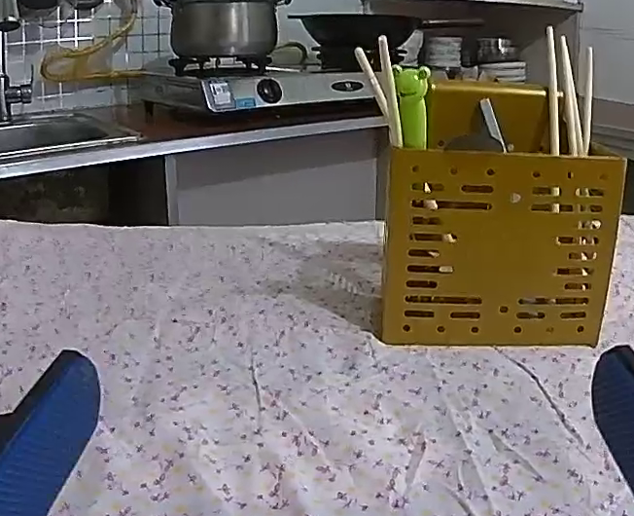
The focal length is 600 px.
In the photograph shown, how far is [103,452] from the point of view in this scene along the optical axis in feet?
0.888

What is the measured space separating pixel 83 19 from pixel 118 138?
0.558m

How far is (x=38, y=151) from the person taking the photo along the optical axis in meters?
0.893

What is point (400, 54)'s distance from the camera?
150.2 centimetres

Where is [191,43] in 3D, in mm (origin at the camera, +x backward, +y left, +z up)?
(-1206, 273, 452)

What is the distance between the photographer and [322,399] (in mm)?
326

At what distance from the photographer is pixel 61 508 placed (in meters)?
0.233

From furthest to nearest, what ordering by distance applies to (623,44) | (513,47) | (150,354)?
(513,47) > (623,44) > (150,354)

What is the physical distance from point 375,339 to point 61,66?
1226 mm

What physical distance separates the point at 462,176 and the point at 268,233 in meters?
0.260

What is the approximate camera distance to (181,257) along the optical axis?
0.510 metres

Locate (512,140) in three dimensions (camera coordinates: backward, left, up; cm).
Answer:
(-40.8, -14.0, 8.2)

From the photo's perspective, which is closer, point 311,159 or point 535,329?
point 535,329

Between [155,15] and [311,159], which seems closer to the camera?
[311,159]

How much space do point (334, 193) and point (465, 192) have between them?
39.56 inches

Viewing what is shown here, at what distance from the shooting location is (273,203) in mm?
1245

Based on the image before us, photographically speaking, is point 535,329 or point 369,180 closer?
point 535,329

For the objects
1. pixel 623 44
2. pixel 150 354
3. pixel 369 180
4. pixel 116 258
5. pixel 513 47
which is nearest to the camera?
pixel 150 354

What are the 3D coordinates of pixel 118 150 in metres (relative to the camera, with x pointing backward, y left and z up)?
(-0.938, 0.327, 0.170)

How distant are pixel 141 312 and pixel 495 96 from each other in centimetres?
29.0

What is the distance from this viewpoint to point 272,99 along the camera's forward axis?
116.8cm

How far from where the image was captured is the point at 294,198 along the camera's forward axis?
1275mm

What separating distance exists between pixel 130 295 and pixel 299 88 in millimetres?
869
